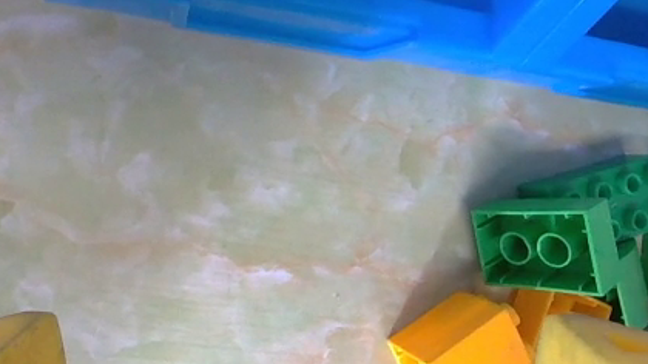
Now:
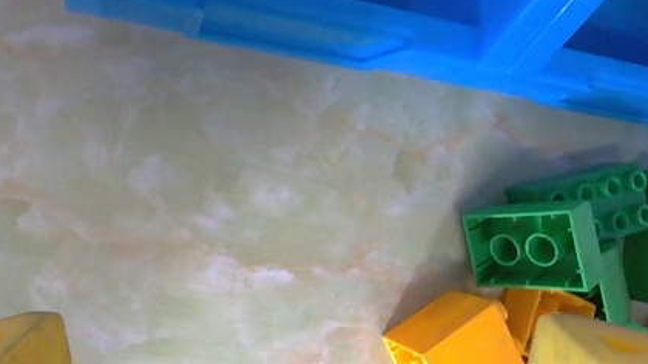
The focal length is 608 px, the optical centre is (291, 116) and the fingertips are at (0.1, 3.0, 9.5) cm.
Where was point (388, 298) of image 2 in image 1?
[393, 297]
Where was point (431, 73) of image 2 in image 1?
[440, 63]
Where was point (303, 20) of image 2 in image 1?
[298, 11]
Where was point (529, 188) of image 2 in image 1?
[543, 187]
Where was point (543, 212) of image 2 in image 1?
[557, 211]
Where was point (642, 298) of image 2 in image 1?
out of view
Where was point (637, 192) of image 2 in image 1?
out of view
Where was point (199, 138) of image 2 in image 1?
[192, 132]
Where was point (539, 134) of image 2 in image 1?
[555, 123]
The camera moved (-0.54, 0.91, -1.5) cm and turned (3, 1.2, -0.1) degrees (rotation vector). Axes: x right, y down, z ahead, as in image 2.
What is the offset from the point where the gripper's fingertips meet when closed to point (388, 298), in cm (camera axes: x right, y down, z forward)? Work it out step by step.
Match in image 1: (393, 297)
Lens distortion: small
Without the rotation = (393, 297) rotated by (-3, -1.2, 0.1) degrees = (381, 332)
Parallax in y = 332 − 298 = 34 px
Pixels from centre = 332 − 116 = 216 px
Depth = (focal length × move down − pixels from centre × move ahead) / parallax = (608 × 0.91 − 216 × (-1.5)) / 34 = (553.28 − (-324)) / 34 = 877.28 / 34 = 25.8 cm
Right of the camera = (x − centre x) × depth / focal length = (388 − 291) × 25.8 / 608 = 4.1 cm
Down from the camera = (y − centre y) × depth / focal length = (298 − 116) × 25.8 / 608 = 7.7 cm
Offset = (right, down, depth) − fingertips = (4.1, 7.7, 25.8) − (0.1, 3.0, 9.5) = (4.0, 4.7, 16.3) cm
If I closed now, would that point be between the fingertips? no
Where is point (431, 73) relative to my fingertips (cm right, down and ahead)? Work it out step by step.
Match in image 1: (440, 63)
Lens distortion: small
Without the rotation = (440, 63) rotated by (-3, -1.2, 0.1) degrees = (426, 95)
Parallax in y = 95 − 73 = 22 px
Pixels from centre = 95 − 116 = -21 px
Depth = (focal length × move down − pixels from centre × move ahead) / parallax = (608 × 0.91 − (-21) × (-1.5)) / 22 = (553.28 − 31.5) / 22 = 521.78 / 22 = 23.7 cm
Right of the camera = (x − centre x) × depth / focal length = (431 − 291) × 23.7 / 608 = 5.5 cm
Down from the camera = (y − centre y) × depth / focal length = (73 − 116) × 23.7 / 608 = -1.7 cm
Offset = (right, down, depth) − fingertips = (5.5, -1.7, 23.7) − (0.1, 3.0, 9.5) = (5.4, -4.7, 14.2) cm
If I closed now, would that point be between the fingertips? no
